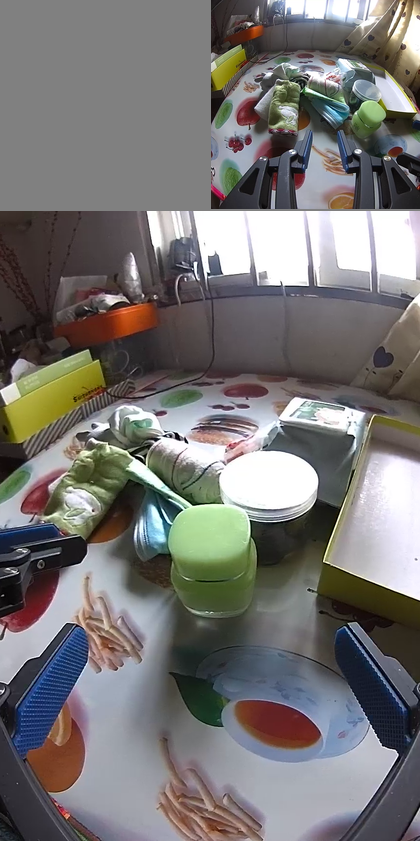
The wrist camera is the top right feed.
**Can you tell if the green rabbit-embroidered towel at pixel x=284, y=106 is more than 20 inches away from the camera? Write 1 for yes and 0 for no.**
0

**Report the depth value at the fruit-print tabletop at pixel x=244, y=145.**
15.2 centimetres.

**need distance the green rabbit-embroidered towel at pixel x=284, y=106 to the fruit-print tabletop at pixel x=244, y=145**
12.2 centimetres.

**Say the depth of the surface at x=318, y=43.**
58.5 centimetres.

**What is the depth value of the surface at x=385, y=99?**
26.2 centimetres.

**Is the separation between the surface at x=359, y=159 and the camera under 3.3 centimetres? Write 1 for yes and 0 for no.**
0

